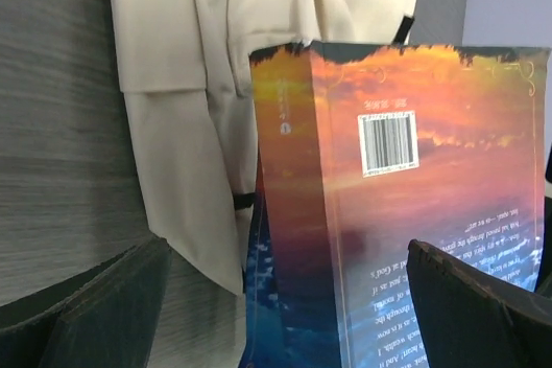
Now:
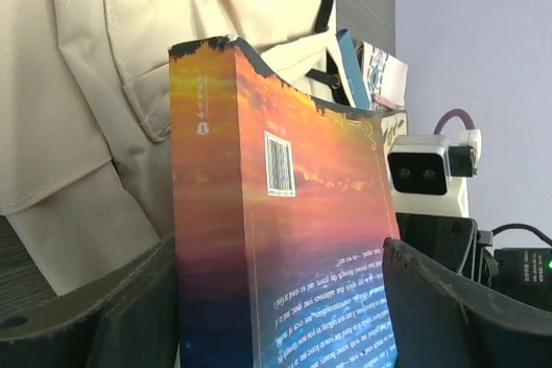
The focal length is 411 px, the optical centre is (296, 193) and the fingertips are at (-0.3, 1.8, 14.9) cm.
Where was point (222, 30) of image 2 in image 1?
[312, 25]
